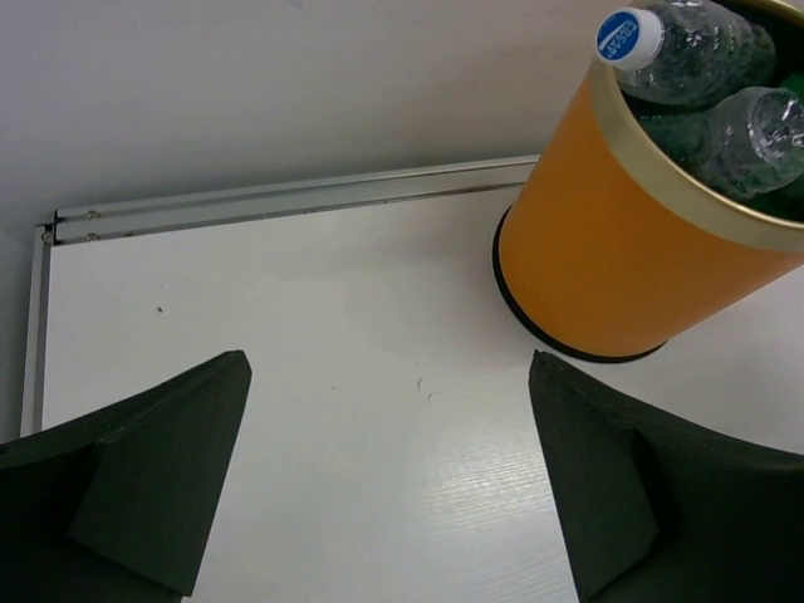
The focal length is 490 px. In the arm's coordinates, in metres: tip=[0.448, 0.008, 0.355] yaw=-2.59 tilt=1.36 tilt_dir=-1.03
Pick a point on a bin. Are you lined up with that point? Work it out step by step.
Bin: pixel (618, 251)
Going straight down, the gripper lands at: (368, 495)
Error right in the image: about 0.182 m
Error up in the image: about 0.155 m
Image right, in the arm's axes = (cos(yaw), sin(yaw)) = (cos(-2.59), sin(-2.59)) = (-0.852, -0.524)
Image up, in the arm's axes = (-sin(yaw), cos(yaw)) = (0.524, -0.852)
Move = error right * image right + error up * image up = 0.182 * (-0.852, -0.524) + 0.155 * (0.524, -0.852) = (-0.074, -0.227) m
New position = tip + move = (0.448, 0.008) + (-0.074, -0.227) = (0.374, -0.219) m
Distance to move = sqrt((-0.074)^2 + (-0.227)^2) = 0.239 m
Lined up (within 0.02 m)? 0.239 >= 0.02, so no
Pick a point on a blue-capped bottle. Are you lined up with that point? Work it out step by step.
Blue-capped bottle: pixel (676, 53)
Going straight down, the gripper lands at: (368, 495)
Error right in the image: about 0.173 m
Error up in the image: about 0.216 m
Image right, in the arm's axes = (cos(yaw), sin(yaw)) = (cos(-2.59), sin(-2.59)) = (-0.852, -0.524)
Image up, in the arm's axes = (-sin(yaw), cos(yaw)) = (0.524, -0.852)
Move = error right * image right + error up * image up = 0.173 * (-0.852, -0.524) + 0.216 * (0.524, -0.852) = (-0.034, -0.275) m
New position = tip + move = (0.448, 0.008) + (-0.034, -0.275) = (0.414, -0.267) m
Distance to move = sqrt((-0.034)^2 + (-0.275)^2) = 0.277 m
Lined up (within 0.02 m)? 0.277 >= 0.02, so no
